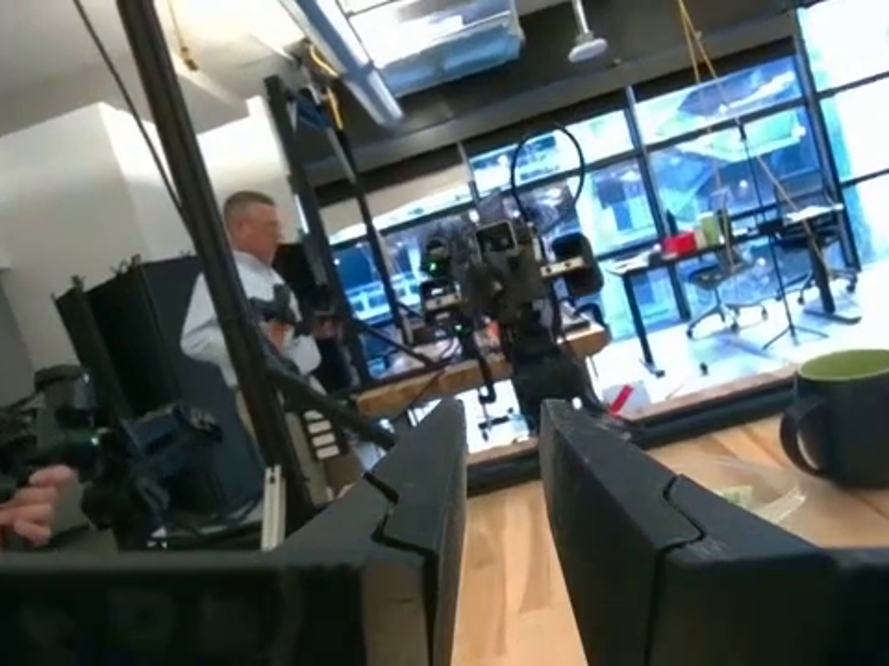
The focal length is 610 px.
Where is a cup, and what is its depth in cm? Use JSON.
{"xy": [858, 433], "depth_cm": 48.6}
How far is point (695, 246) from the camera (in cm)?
447.0
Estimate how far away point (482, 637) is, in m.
0.47
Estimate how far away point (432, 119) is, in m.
4.68
